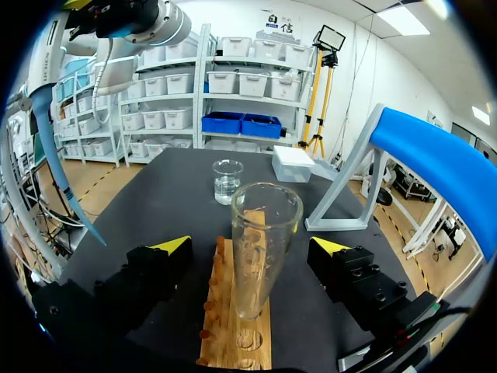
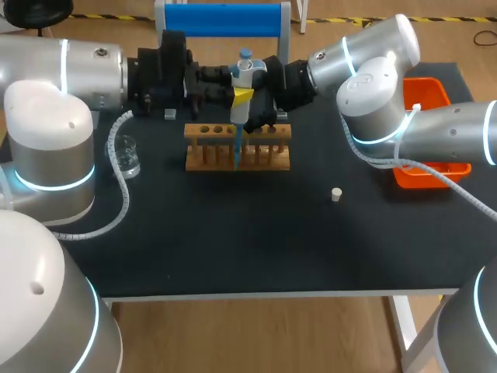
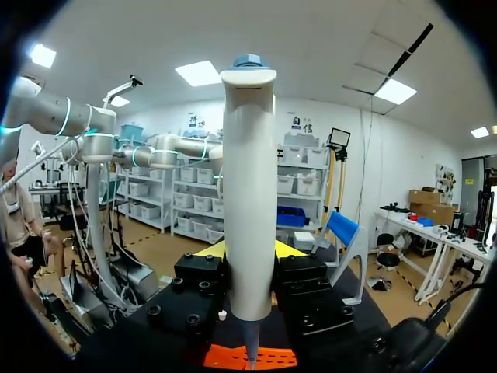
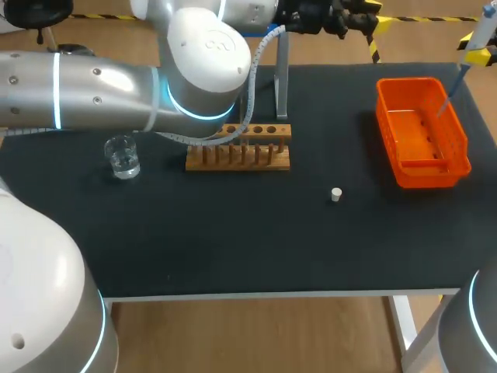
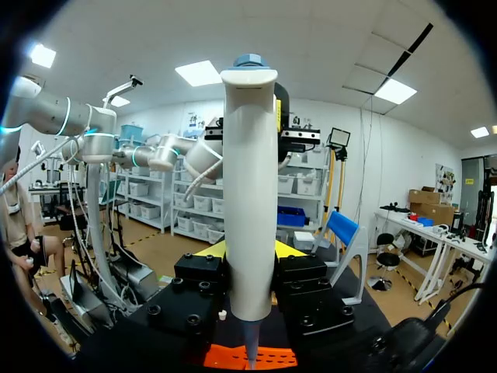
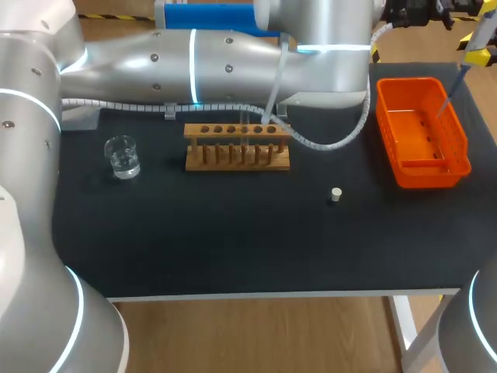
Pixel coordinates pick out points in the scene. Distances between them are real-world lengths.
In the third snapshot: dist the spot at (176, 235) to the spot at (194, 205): 74 cm
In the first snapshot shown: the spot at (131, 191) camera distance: 35 cm
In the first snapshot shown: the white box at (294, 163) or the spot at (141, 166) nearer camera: the white box at (294, 163)
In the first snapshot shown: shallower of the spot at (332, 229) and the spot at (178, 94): the spot at (332, 229)
